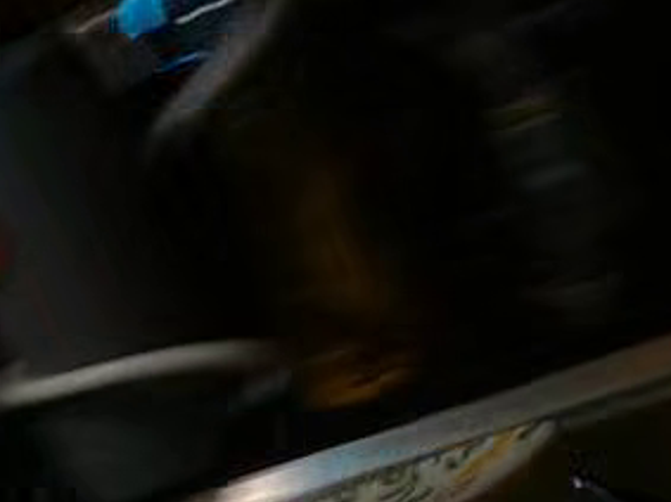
the point at (72, 88) z distance from camera: 48.9 centimetres
the point at (226, 354) distance to camera: 50.4 centimetres
the point at (409, 332) depth from viewpoint: 52.6 centimetres
point-to-point distance the point at (72, 88)–the point at (122, 107): 3.1 centimetres
line length the point at (24, 389) to the point at (335, 358): 16.4 centimetres
sensor-to-point at (122, 107) distance: 51.1 centimetres
estimated 3D distance, the point at (409, 332) to the point at (226, 354): 9.9 centimetres
